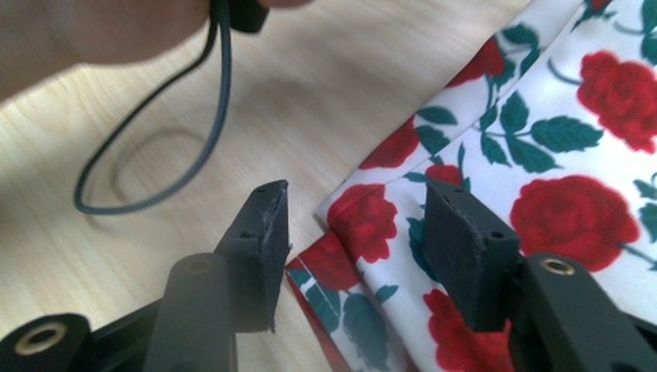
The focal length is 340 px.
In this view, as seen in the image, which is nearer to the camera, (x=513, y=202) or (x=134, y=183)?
(x=513, y=202)

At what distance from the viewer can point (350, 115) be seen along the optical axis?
0.459ft

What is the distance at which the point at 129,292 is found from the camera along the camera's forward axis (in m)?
0.111

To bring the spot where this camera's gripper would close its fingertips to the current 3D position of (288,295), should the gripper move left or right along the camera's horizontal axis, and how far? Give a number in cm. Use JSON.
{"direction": "left", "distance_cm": 2.1}

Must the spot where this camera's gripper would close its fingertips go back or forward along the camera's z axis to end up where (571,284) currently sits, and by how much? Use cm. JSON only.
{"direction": "back", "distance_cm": 5.6}

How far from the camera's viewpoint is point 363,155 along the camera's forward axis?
0.131 m

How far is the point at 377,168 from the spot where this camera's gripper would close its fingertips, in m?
0.016

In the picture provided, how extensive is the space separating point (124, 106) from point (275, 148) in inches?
3.01

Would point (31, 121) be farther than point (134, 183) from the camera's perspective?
Yes

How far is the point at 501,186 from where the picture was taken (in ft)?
0.372

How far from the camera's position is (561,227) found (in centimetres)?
10.6

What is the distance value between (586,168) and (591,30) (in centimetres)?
5.6

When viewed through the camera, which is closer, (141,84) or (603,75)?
(603,75)

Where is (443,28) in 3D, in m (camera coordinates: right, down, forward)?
(0.055, -0.075, 0.160)

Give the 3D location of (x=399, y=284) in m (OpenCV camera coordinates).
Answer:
(0.021, 0.029, 0.099)

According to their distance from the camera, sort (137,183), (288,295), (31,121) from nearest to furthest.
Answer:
(288,295) → (137,183) → (31,121)

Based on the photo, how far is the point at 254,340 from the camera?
0.333 feet

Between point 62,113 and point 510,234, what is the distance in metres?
0.185

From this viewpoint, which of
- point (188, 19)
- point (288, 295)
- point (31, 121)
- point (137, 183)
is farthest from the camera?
point (31, 121)

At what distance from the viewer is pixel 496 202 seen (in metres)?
0.111

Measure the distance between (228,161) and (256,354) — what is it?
7.1 cm

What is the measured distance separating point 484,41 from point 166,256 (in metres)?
0.162

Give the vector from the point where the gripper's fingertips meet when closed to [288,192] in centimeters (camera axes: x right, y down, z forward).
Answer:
(-2.3, -0.4, 1.3)

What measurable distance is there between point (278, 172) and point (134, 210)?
5.5cm

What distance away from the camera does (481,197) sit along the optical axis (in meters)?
0.112

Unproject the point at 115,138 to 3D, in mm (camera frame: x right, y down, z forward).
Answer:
(-91, -20, 143)

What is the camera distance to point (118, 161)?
13.8 centimetres
